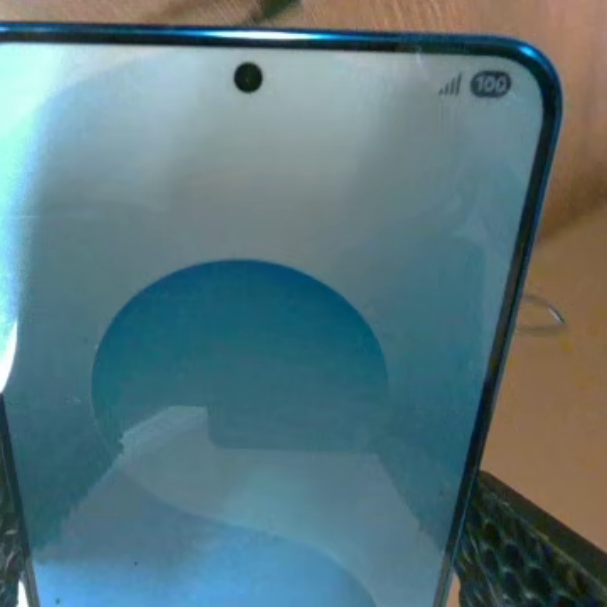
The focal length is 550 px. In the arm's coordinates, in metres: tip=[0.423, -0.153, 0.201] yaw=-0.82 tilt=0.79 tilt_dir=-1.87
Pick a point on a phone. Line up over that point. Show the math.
Phone: at (247, 194)
Where the gripper would land: (244, 498)
Error right in the picture: about 0.015 m
Error up in the picture: about 0.044 m
Picture right, in the arm's axes = (cos(yaw), sin(yaw)) = (cos(-0.82), sin(-0.82)) = (0.682, -0.731)
Picture up, in the arm's axes = (-sin(yaw), cos(yaw)) = (0.731, 0.682)
Move = error right * picture right + error up * picture up = 0.015 * (0.682, -0.731) + 0.044 * (0.731, 0.682) = (0.042, 0.019) m
Target = tip + move = (0.423, -0.153) + (0.042, 0.019) = (0.465, -0.134) m
Distance to move = sqrt(0.042^2 + 0.019^2) = 0.046 m
Lined up to begin with (within 0.02 m)? 0.046 >= 0.02, so no
